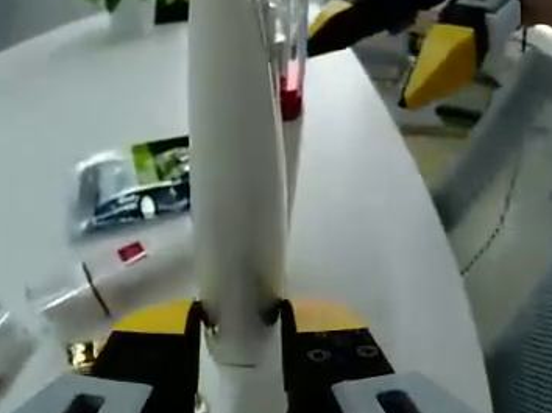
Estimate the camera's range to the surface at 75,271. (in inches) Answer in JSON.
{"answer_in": 6.2}
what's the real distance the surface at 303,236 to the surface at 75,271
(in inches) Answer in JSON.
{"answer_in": 6.0}
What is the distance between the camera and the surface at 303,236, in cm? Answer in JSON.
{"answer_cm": 23.6}
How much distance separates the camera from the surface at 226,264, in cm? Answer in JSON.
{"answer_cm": 8.9}
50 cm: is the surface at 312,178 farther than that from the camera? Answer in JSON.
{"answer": false}
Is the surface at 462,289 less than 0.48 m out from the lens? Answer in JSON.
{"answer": true}
